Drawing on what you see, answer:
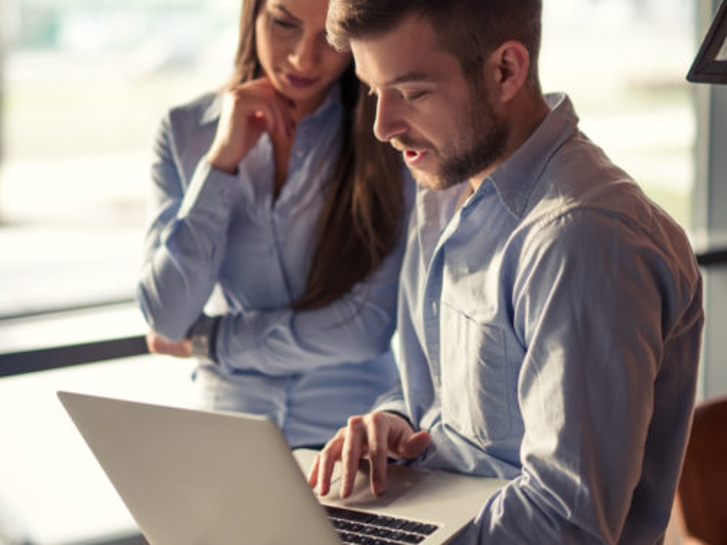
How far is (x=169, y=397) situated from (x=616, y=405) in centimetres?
221

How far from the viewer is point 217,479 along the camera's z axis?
1.20m

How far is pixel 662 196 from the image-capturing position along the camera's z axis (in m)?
3.92

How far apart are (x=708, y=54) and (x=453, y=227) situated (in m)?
0.38

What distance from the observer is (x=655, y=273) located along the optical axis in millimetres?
1220

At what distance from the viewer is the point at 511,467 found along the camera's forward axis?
1.39 m

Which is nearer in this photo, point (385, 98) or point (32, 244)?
point (385, 98)

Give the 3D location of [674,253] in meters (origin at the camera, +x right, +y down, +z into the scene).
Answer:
(0.34, -0.02, 1.24)

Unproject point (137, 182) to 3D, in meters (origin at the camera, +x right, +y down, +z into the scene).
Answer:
(-0.64, -0.26, 3.19)

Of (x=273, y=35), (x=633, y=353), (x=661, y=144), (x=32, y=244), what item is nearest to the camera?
(x=633, y=353)

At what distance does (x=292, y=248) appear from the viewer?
1.84 metres

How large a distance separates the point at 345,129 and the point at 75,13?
1.44 m

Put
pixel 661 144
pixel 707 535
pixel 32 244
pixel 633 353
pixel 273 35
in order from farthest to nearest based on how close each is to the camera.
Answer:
1. pixel 661 144
2. pixel 32 244
3. pixel 707 535
4. pixel 273 35
5. pixel 633 353

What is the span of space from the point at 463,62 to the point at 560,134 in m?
0.15

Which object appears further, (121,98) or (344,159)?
(121,98)

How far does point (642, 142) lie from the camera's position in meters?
3.88

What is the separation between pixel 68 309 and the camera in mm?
2994

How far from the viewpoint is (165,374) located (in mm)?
3217

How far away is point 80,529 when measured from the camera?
10.4ft

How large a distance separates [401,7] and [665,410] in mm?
567

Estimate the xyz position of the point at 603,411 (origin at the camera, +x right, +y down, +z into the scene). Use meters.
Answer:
(0.26, 0.15, 1.20)

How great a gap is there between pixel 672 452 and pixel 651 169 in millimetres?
2712
